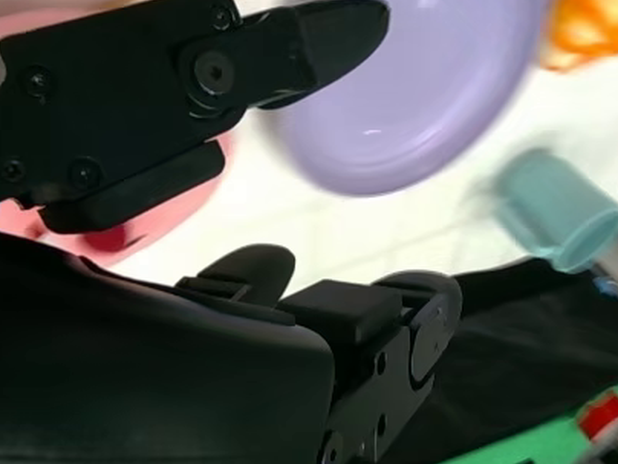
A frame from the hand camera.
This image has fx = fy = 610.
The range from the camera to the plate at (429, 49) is 0.40 m.
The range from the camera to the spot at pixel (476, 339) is 0.98 m.
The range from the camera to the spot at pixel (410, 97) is 0.42 m.
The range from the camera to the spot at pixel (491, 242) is 0.64 m.
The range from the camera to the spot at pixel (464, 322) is 0.99 m.
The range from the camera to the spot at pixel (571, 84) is 0.51 m.
